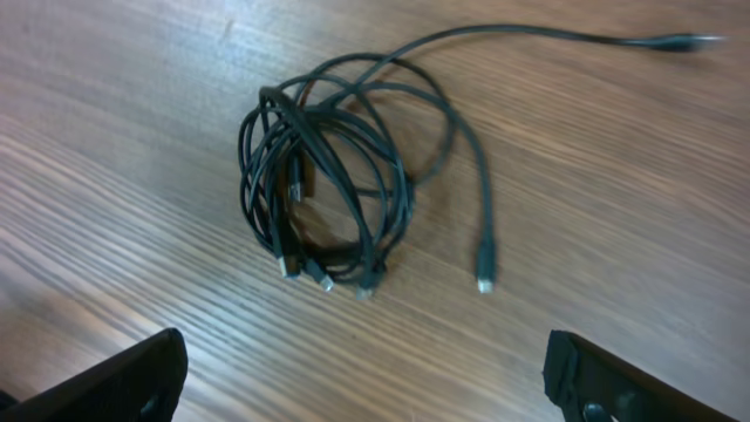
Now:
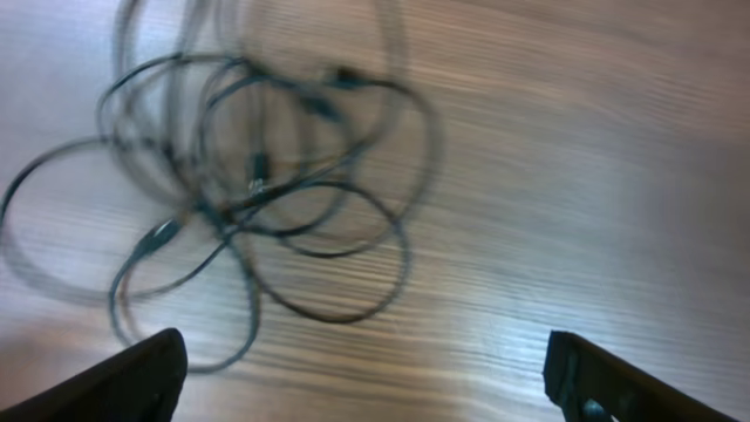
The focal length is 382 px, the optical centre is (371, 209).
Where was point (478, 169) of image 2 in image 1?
[550, 249]
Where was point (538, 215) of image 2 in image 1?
[616, 322]
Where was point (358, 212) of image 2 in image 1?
[401, 265]
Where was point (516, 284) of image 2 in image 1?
hidden
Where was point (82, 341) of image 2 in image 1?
[93, 327]
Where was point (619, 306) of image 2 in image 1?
out of view
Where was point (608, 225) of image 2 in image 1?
[714, 362]
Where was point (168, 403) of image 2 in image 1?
on the gripper
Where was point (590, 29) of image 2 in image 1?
[715, 118]
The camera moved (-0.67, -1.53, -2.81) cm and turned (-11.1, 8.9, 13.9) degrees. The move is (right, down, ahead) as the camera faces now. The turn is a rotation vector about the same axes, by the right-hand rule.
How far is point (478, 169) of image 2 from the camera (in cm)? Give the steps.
In image 1: (550, 249)
Lens distortion: small
With the camera's turn undone = (550, 249) rotated by (11.1, -8.9, -13.9) degrees = (479, 140)
Disparity in y = 140 − 169 = -29 px
Pixels from centre = 140 − 209 = -69 px
Depth = (focal length × move down − pixels from centre × move ahead) / disparity = (382 × (-1.53) − (-69) × (-2.81)) / (-29) = (-584.46 − 193.89) / (-29) = -778.35 / (-29) = 26.8 cm
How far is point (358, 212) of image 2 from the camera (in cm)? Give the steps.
In image 1: (401, 265)
Lens distortion: small
With the camera's turn undone = (401, 265) rotated by (11.1, -8.9, -13.9) degrees = (345, 190)
Disparity in y = 190 − 212 = -22 px
Pixels from centre = 190 − 209 = -19 px
Depth = (focal length × move down − pixels from centre × move ahead) / disparity = (382 × (-1.53) − (-19) × (-2.81)) / (-22) = (-584.46 − 53.39) / (-22) = -637.85 / (-22) = 29.0 cm
